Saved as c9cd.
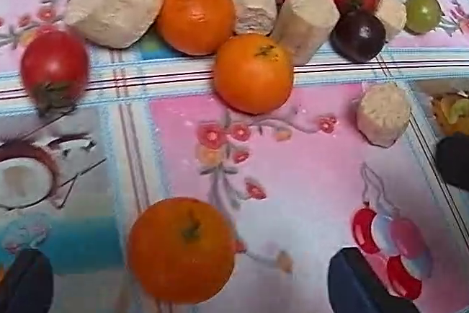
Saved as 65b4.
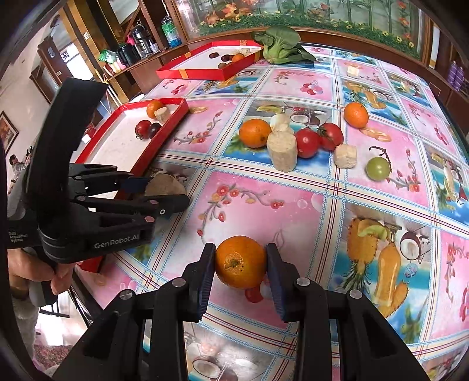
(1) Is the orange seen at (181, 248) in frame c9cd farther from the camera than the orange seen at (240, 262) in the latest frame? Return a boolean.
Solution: True
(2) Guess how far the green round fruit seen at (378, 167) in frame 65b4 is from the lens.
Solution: 14.1 centimetres.
